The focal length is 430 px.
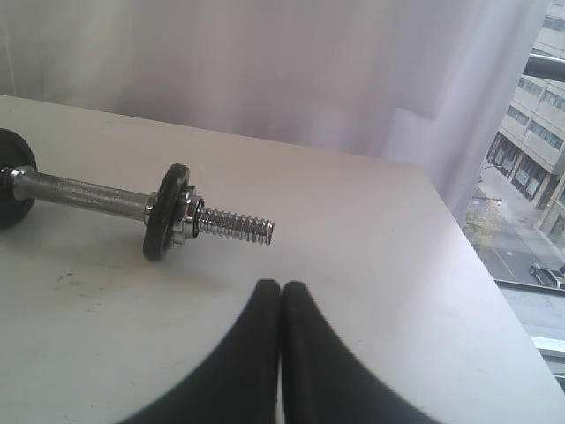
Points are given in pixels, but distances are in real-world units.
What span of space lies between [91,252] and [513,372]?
15.11 inches

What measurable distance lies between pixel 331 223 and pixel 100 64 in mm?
507

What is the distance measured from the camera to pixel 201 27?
0.722m

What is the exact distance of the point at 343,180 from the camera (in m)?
0.650

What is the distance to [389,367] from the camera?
0.344 meters

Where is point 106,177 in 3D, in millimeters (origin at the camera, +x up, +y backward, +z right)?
(20, -543, -217)

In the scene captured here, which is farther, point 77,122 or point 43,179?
point 77,122

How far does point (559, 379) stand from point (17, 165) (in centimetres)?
52.5

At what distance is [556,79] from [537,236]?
116.0cm

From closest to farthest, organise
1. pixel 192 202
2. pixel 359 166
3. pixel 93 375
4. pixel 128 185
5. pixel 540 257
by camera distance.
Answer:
1. pixel 93 375
2. pixel 192 202
3. pixel 128 185
4. pixel 359 166
5. pixel 540 257

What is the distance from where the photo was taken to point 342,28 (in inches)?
28.34

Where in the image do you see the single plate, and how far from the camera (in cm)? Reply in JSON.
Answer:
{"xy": [166, 213], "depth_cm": 38.4}

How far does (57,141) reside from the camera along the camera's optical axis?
2.013 feet

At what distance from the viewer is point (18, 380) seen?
0.286 meters

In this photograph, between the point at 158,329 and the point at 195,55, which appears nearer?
the point at 158,329

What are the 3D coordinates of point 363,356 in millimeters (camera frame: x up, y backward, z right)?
(-130, -350, 65)

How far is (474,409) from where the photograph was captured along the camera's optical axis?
1.052 ft

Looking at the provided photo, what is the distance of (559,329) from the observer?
1.516m
